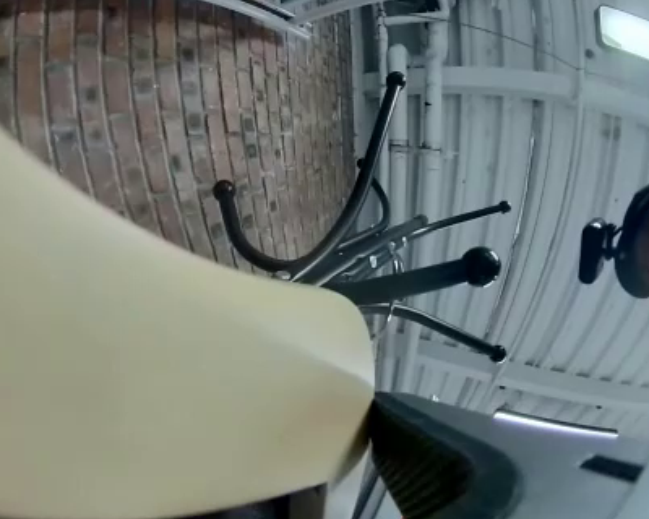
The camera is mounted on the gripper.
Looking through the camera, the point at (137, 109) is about 41.1 centimetres away.
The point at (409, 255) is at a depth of 147.7 centimetres.
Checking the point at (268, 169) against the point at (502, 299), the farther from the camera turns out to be the point at (502, 299).
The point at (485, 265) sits 11.2 centimetres from the camera.
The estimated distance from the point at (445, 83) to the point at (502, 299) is 143.8 centimetres.
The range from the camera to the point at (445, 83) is 104.3 centimetres.
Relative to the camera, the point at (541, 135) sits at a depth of 101.4 centimetres.
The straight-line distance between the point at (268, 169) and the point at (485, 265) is 78.3 centimetres.
